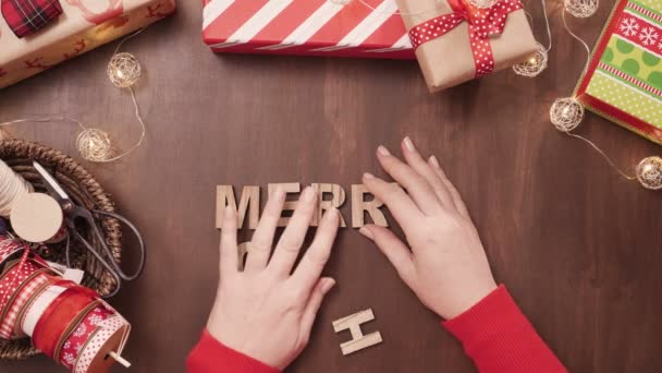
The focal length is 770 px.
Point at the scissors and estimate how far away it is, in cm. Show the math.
Pixel: (93, 226)
Endpoints: (33, 161), (134, 278)
Apparent size = sqrt((134 - 33)**2 + (278 - 161)**2) = 155 px
Physical size ~ 15.9 cm
Distance from the camera = focal length * physical size / apparent size = 770 * 15.9 / 155 = 79.0 cm
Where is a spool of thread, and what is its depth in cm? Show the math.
Pixel: (38, 218)
Endpoints: (14, 203), (65, 236)
Apparent size = sqrt((65 - 14)**2 + (236 - 203)**2) = 61 px
Physical size ~ 6.0 cm
Distance from the camera = focal length * physical size / apparent size = 770 * 6.0 / 61 = 75.7 cm
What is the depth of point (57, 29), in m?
0.812
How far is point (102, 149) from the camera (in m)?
0.856
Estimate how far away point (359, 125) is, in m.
0.883
